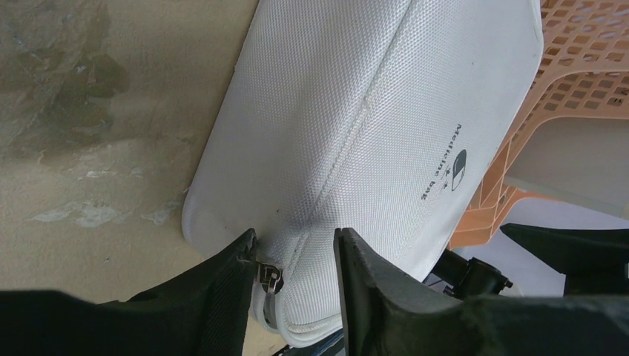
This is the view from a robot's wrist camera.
In the comparison between point 99,63 and point 308,303, the closer to the camera is point 99,63.
From the lens, point 66,77 is about 5 inches away.
Point 217,289 is at a depth of 3 inches.
